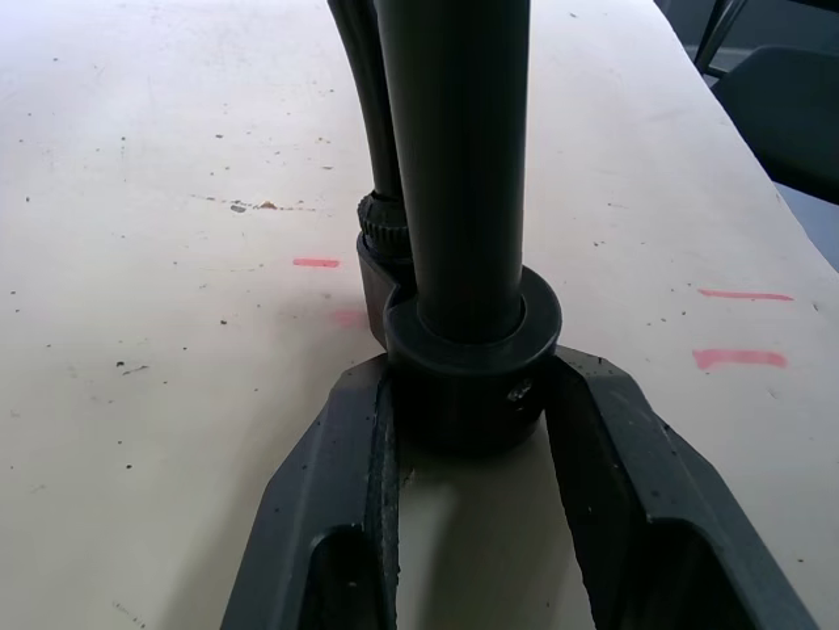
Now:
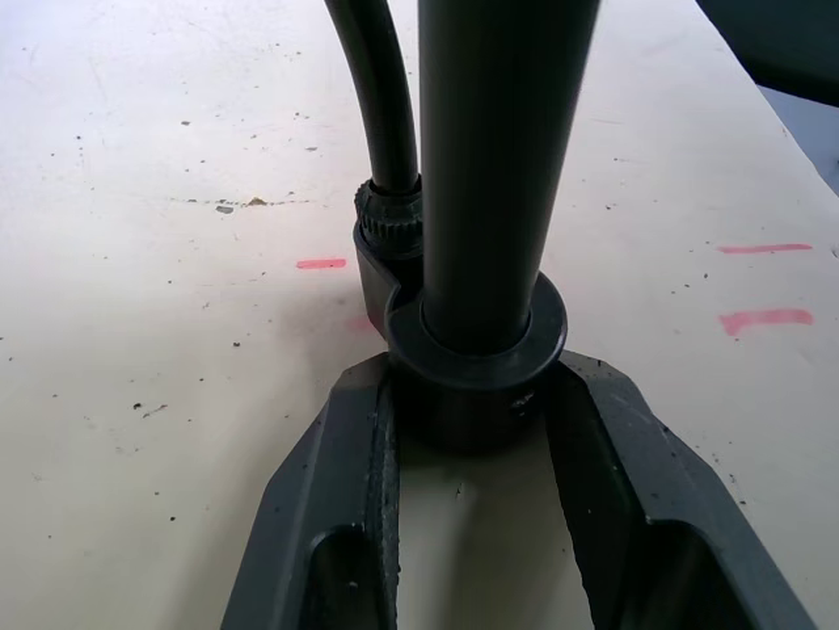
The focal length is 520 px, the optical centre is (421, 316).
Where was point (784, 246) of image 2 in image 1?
[765, 295]
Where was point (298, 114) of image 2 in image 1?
[320, 139]
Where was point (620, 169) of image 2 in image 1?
[613, 213]
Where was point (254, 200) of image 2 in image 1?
[266, 203]
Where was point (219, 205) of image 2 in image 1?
[234, 205]
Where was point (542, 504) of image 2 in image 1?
moved
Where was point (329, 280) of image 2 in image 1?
[321, 277]
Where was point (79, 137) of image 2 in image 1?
[123, 138]
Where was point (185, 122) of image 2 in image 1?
[219, 136]
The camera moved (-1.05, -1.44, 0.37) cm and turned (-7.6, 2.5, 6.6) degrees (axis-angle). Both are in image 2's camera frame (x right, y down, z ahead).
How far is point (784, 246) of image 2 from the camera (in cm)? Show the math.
Match in image 1: (765, 295)
Lens distortion: small
With the camera's turn undone = (765, 295) rotated by (7.6, -2.5, -6.6) degrees = (731, 189)
Parallax in y = 189 - 246 = -57 px
Pixels from centre = 189 - 316 = -127 px
Depth = (focal length * move down - pixels from centre * move ahead) / parallax = (520 * (-1.44) - (-127) * 0.37) / (-57) = (-748.8 - (-46.99)) / (-57) = -701.81 / (-57) = 12.3 cm
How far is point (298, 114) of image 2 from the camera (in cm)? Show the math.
Match in image 1: (320, 139)
Lens distortion: small
With the camera's turn undone = (320, 139) rotated by (7.6, -2.5, -6.6) degrees = (265, 71)
Parallax in y = 71 - 114 = -43 px
Pixels from centre = 71 - 316 = -245 px
Depth = (focal length * move down - pixels from centre * move ahead) / parallax = (520 * (-1.44) - (-245) * 0.37) / (-43) = (-748.8 - (-90.65)) / (-43) = -658.15 / (-43) = 15.3 cm
